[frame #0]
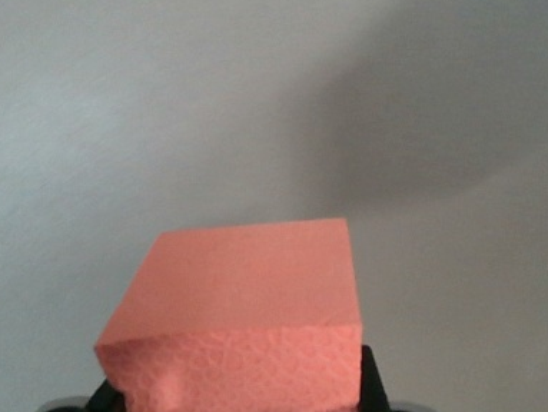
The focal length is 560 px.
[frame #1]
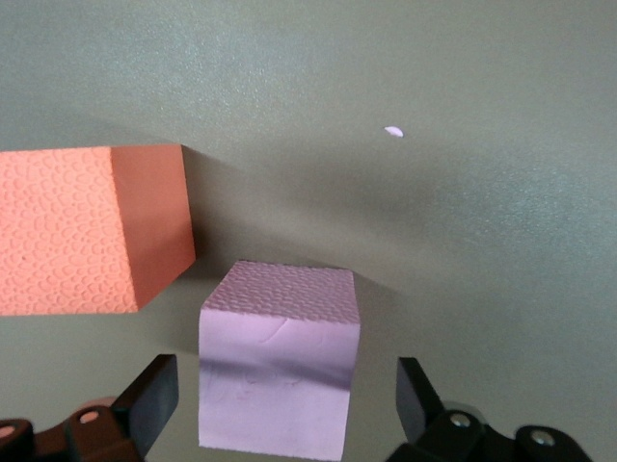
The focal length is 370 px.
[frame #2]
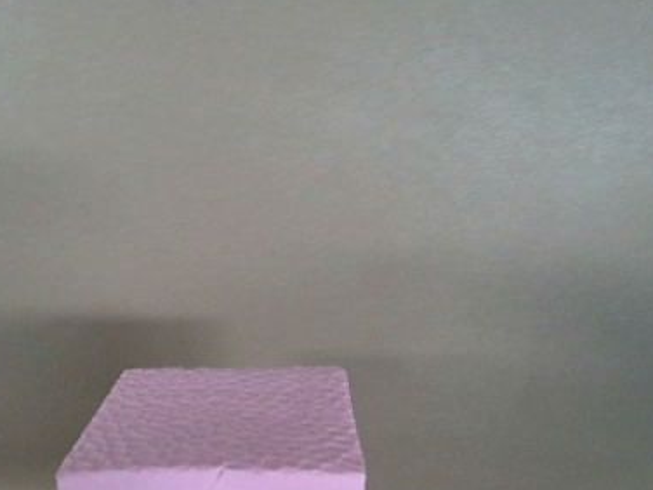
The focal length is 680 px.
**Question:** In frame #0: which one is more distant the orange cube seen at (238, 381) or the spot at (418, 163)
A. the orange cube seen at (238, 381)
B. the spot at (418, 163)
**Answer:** B.

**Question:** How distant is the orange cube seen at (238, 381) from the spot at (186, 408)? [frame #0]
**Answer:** 1.4 cm

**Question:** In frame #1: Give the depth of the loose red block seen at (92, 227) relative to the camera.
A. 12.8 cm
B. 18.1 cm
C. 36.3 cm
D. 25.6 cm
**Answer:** A.

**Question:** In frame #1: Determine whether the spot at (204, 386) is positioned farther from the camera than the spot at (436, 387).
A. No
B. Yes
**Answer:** A.

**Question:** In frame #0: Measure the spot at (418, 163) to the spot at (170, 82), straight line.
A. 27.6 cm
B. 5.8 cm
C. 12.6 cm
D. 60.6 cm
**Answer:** C.

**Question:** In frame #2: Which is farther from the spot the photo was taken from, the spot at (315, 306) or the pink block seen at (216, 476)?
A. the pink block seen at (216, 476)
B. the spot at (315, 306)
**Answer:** B.

